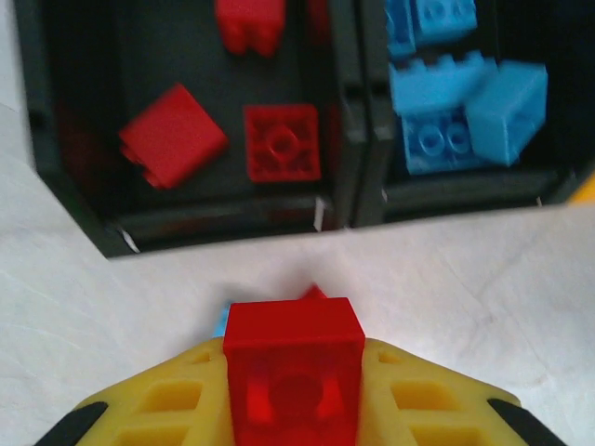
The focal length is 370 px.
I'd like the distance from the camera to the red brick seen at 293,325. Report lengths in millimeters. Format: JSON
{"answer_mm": 86}
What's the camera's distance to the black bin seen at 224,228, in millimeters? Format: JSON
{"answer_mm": 178}
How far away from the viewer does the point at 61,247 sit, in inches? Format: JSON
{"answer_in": 8.0}
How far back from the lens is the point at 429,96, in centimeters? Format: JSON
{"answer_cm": 18.2}
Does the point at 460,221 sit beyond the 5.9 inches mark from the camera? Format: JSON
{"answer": true}
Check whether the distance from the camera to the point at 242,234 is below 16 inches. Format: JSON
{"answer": true}
